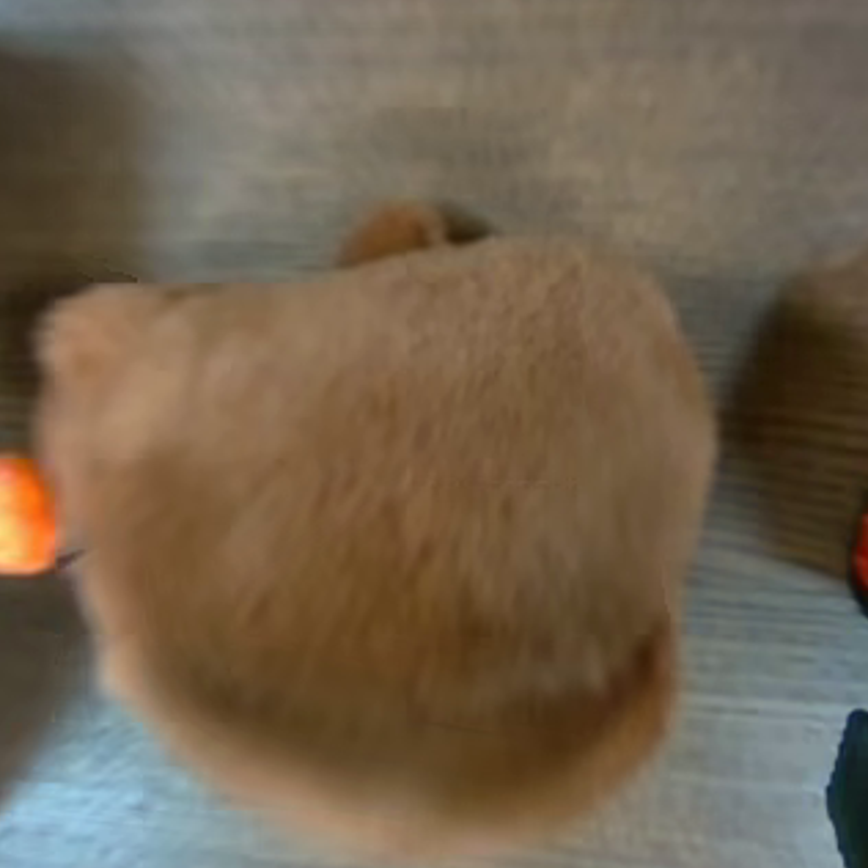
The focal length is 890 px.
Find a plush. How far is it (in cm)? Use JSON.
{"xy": [380, 451], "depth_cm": 10.1}
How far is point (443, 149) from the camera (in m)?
0.17
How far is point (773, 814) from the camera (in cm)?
18.6
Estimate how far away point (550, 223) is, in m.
0.17
